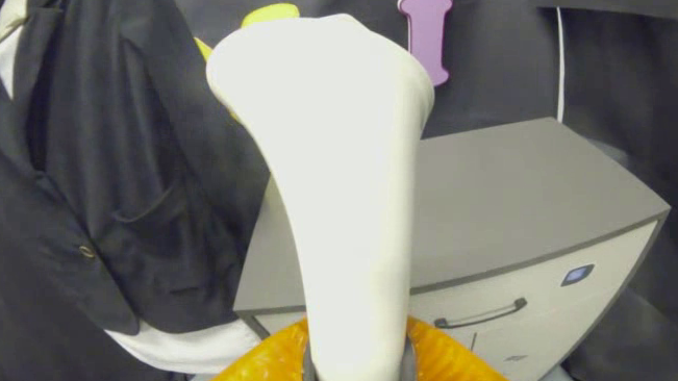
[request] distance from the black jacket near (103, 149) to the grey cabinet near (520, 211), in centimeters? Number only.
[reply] 45.6
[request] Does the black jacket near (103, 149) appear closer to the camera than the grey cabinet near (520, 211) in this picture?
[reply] yes
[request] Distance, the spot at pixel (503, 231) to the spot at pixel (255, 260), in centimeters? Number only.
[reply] 27.1
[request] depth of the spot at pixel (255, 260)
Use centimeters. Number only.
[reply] 36.9
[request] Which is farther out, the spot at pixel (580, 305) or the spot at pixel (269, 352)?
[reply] spot at pixel (580, 305)
